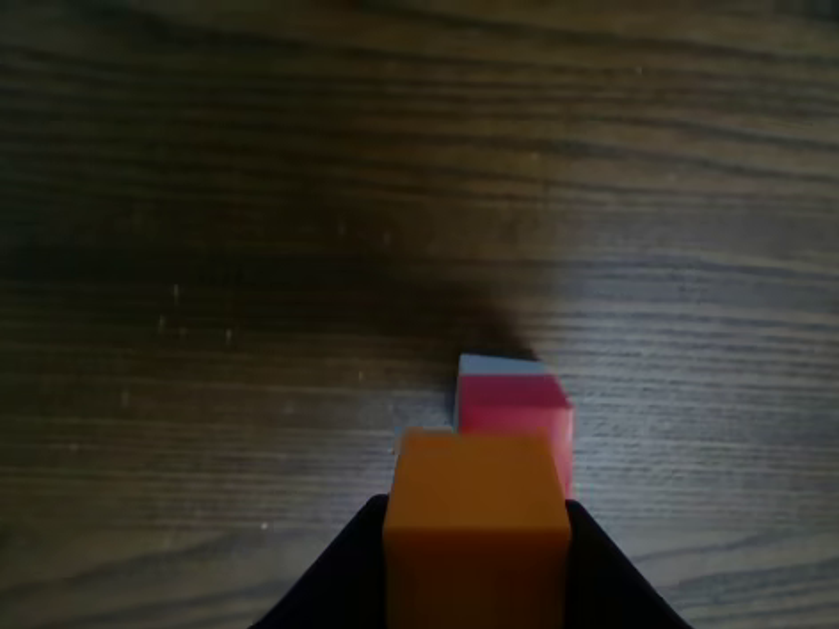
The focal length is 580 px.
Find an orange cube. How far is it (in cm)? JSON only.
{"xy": [477, 526], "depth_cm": 7.7}
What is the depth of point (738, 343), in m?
0.182
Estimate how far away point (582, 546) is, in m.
0.078
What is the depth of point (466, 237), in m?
0.173
